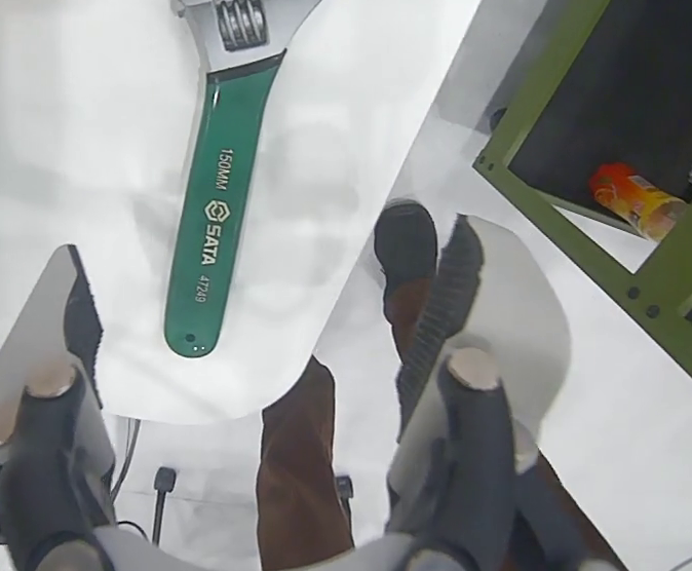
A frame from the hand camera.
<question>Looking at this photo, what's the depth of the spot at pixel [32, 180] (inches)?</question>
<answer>It's about 5.5 inches away.</answer>
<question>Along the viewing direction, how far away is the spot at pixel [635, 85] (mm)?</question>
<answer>Roughly 695 millimetres from the viewpoint.</answer>
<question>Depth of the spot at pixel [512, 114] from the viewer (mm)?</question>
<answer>The camera is 680 millimetres from the spot at pixel [512, 114].</answer>
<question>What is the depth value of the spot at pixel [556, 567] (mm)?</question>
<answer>I'd say 79 millimetres.</answer>
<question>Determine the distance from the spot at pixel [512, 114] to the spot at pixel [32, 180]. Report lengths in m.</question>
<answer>Roughly 0.656 metres.</answer>
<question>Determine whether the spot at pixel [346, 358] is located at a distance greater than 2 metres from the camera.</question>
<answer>no</answer>
